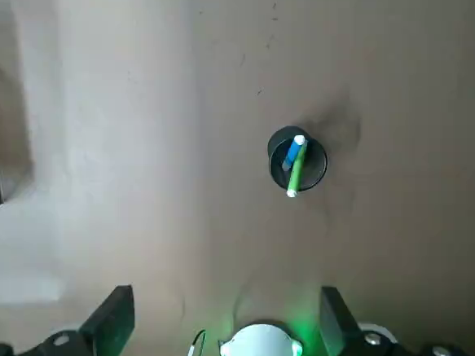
In the approach direction, what's the distance between the fingertips and the pen holder @ <313, 168>? A rough figure will do. Don't use digits.
=> thirty-five centimetres
What lateral correction lines the TCP up with the pen holder @ <313, 168>? A rough figure will do. Don't use digits.
=> eleven centimetres to the right
you need to point at the pen holder @ <313, 168> - up or down in your camera picture?
=> up
